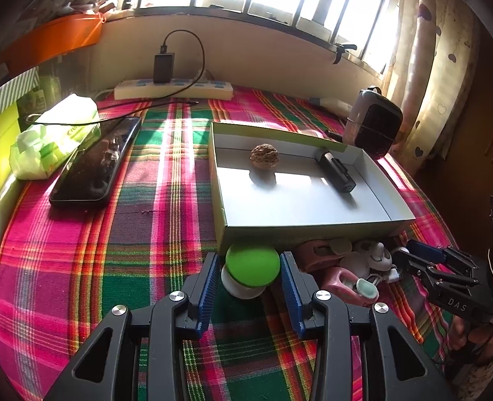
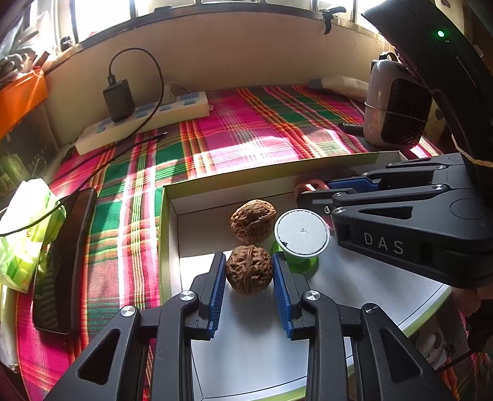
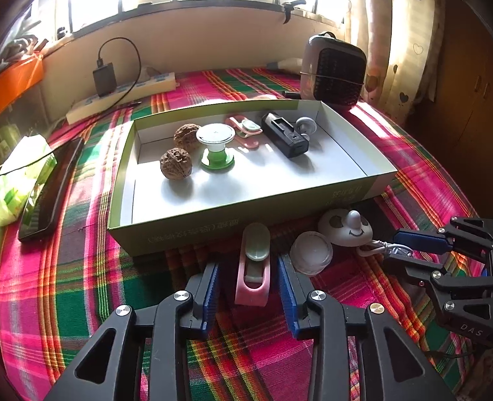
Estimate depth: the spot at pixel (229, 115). 21.8 cm
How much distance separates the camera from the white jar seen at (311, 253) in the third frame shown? 11.7 cm
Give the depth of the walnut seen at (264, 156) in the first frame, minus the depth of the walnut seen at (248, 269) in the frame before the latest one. 10.4 cm
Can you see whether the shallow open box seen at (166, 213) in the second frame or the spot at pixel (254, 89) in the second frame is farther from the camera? the spot at pixel (254, 89) in the second frame
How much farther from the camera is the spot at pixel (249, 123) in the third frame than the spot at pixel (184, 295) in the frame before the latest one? 12.5 cm
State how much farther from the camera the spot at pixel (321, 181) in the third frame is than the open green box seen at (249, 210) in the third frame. 6.2 cm
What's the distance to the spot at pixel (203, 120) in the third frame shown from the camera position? 21.3 cm
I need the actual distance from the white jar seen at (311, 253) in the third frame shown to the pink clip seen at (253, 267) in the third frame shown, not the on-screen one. 3.9 cm
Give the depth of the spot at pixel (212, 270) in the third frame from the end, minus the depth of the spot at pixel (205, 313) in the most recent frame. 3.0 cm
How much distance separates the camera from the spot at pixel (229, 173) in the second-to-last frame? 14.6 cm
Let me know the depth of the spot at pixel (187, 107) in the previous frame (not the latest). 27.9 cm
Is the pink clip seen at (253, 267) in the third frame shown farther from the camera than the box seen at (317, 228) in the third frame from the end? nope
